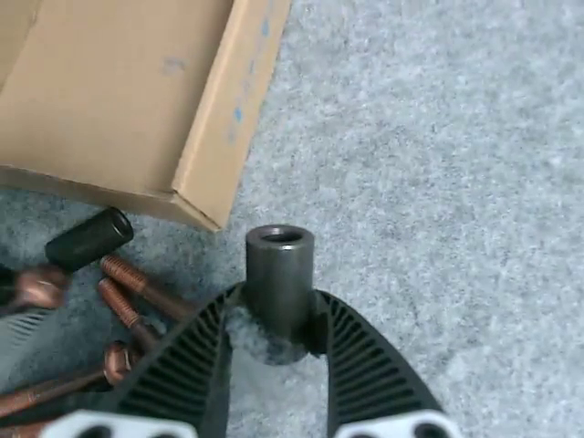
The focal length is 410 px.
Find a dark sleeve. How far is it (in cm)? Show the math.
Location: (280, 265)
Edge pixels: (280, 224), (280, 336)
Size in pixels = 336 - 224 = 112 px
Real size ≈ 3.1 cm
Depth = focal length × real size / size in pixels = 410 × 3.1 / 112 = 11.3 cm
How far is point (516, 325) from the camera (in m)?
0.17
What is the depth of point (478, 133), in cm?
19.1
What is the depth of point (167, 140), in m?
0.20
